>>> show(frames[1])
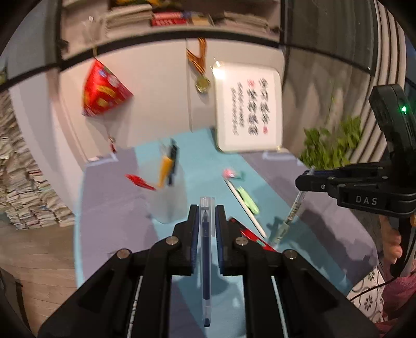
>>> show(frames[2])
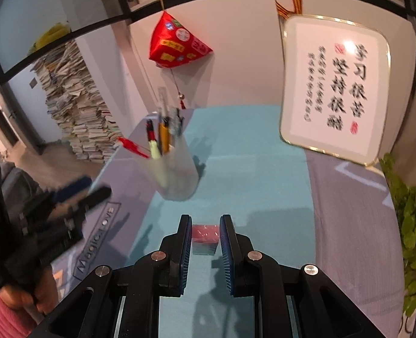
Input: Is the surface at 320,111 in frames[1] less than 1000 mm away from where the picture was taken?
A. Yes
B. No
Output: A. Yes
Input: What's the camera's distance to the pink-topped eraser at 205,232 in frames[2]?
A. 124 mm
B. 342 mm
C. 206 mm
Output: A. 124 mm
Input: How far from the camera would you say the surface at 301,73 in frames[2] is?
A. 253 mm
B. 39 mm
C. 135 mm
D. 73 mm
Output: A. 253 mm
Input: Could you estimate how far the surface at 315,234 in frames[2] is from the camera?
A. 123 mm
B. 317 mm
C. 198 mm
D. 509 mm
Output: C. 198 mm
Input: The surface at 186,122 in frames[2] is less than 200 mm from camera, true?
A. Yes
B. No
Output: B. No
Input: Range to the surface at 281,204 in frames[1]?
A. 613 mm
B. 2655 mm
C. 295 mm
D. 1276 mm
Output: C. 295 mm
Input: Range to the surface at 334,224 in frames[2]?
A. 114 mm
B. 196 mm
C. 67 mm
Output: B. 196 mm
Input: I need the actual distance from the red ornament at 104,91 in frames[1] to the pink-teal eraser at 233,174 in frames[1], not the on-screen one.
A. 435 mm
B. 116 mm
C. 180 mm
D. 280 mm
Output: A. 435 mm
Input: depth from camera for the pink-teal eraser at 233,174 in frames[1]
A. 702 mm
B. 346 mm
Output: B. 346 mm
